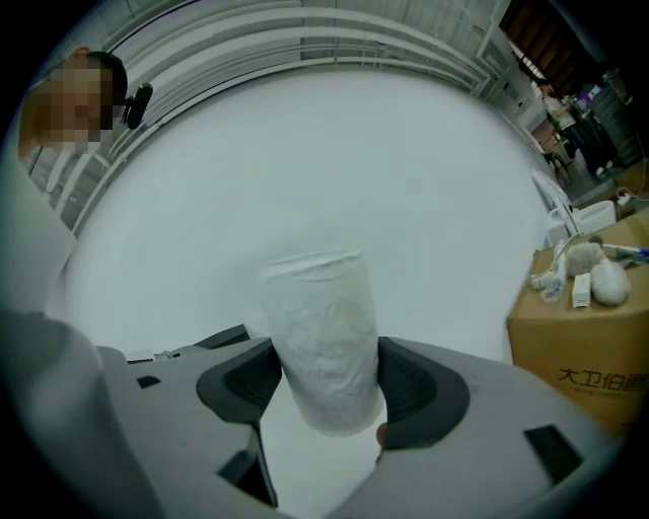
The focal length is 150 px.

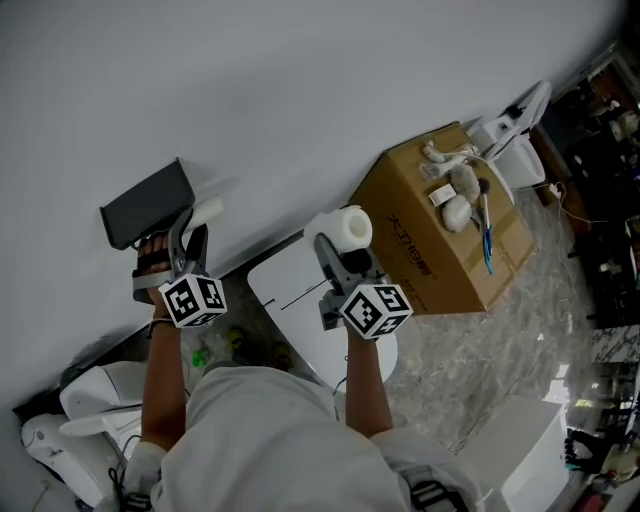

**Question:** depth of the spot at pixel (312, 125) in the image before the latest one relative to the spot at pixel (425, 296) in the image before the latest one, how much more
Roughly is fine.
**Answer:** approx. 14 cm

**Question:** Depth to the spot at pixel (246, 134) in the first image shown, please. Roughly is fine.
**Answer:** approx. 48 cm

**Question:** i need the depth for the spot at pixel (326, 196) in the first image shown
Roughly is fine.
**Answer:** approx. 40 cm

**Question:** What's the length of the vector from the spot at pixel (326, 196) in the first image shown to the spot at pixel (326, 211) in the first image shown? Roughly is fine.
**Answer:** approx. 5 cm

